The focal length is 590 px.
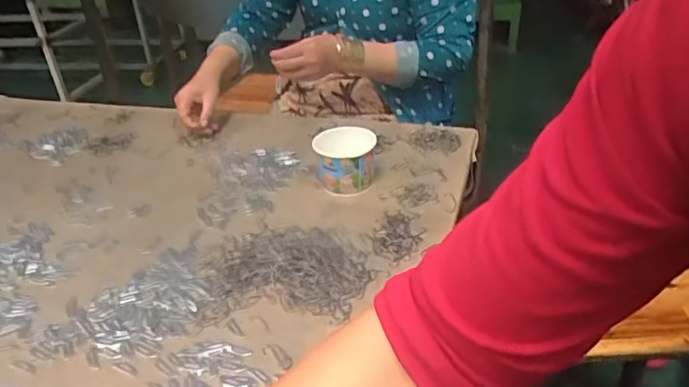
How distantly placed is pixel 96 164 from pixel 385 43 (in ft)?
1.82

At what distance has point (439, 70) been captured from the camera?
41.36 inches

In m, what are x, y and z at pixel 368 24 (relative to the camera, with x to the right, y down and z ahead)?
(0.046, -0.321, 1.115)

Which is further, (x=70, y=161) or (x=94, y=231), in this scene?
(x=70, y=161)

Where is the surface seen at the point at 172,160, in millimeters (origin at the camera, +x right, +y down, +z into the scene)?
(-296, -57, 1011)

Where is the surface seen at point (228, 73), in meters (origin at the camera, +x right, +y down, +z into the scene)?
(-0.217, -0.224, 1.095)

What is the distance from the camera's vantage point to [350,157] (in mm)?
828

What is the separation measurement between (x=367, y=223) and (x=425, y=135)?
26.4 cm

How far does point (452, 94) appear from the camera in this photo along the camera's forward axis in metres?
1.24

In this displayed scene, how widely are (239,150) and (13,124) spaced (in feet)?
1.61

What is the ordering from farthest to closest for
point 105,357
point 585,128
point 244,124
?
point 244,124
point 105,357
point 585,128

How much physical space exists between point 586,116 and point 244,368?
1.532 feet

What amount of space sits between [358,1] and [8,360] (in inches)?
31.96

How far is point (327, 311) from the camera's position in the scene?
0.68m

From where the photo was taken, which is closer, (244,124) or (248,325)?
(248,325)

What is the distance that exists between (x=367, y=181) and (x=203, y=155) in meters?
0.32

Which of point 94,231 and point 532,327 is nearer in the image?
point 532,327

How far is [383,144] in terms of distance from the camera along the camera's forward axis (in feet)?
3.26

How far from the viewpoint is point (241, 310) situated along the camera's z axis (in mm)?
682

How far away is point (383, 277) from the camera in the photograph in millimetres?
718

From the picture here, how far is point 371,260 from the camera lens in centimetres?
75.1

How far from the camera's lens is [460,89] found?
1.28 m

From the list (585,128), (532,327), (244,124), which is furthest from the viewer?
(244,124)
